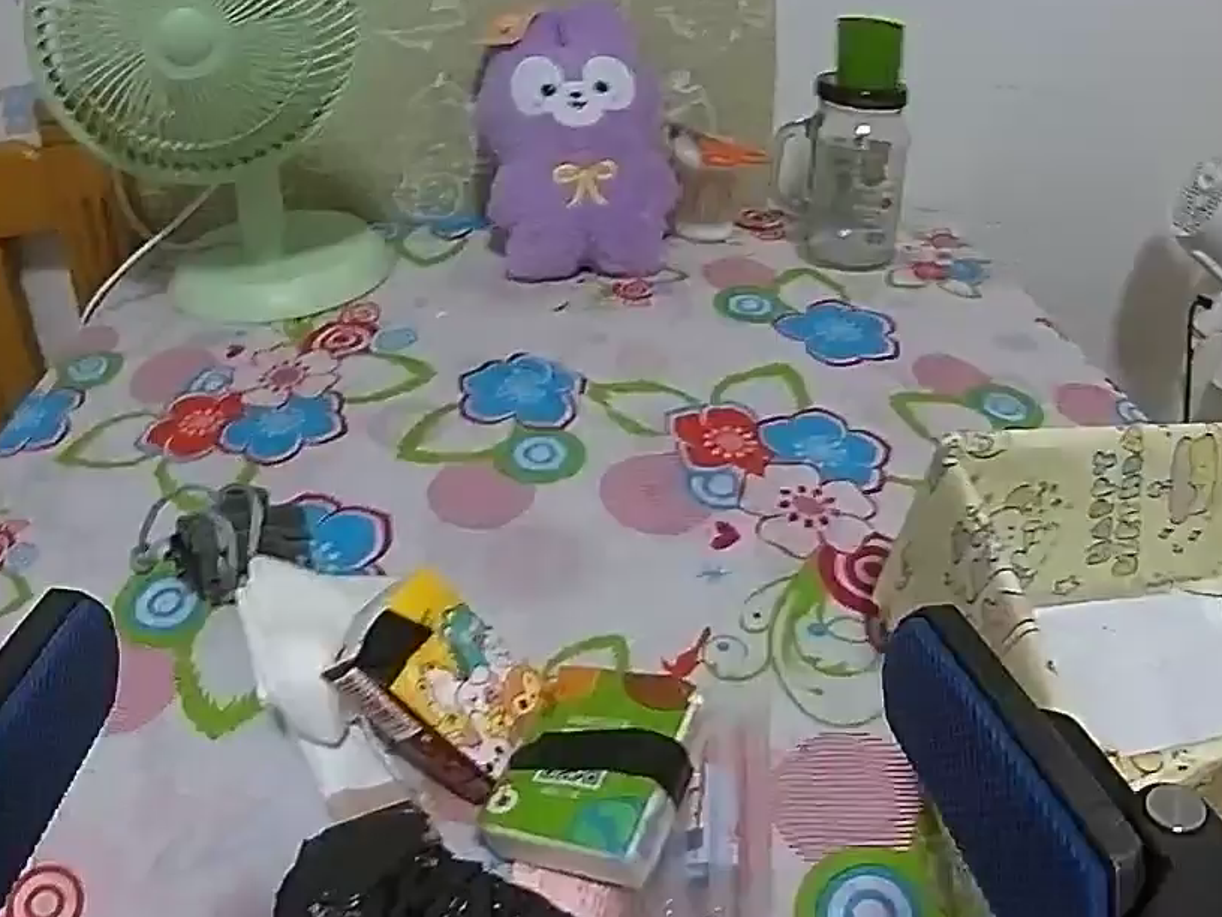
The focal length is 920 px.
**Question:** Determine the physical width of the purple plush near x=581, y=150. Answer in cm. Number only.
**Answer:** 14.1

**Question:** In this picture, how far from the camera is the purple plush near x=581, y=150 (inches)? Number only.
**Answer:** 25.6

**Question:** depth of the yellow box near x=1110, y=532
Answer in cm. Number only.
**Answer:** 31.1

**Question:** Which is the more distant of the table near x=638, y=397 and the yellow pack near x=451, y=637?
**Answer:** table

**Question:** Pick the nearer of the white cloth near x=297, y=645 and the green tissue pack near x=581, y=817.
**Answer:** green tissue pack

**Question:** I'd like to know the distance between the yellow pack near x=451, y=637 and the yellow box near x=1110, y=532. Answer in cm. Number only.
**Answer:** 26.7

